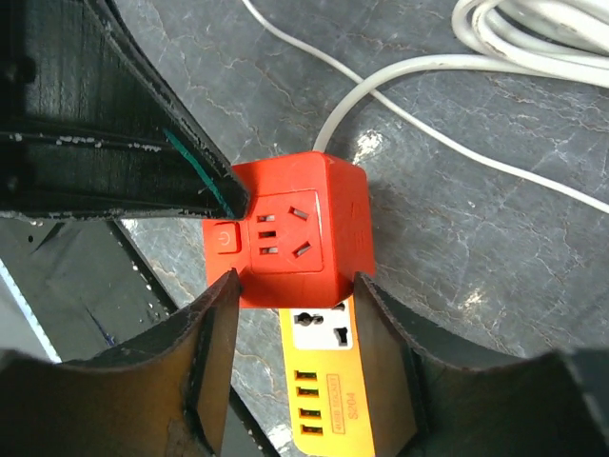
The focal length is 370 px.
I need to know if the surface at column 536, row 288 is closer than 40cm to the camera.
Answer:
yes
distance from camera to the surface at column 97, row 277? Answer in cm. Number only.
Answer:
29.7
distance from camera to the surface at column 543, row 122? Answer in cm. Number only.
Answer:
19.0
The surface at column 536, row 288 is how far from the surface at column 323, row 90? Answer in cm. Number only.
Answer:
16.4
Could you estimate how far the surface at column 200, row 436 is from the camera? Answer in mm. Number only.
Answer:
88
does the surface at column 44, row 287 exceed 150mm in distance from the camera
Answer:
yes
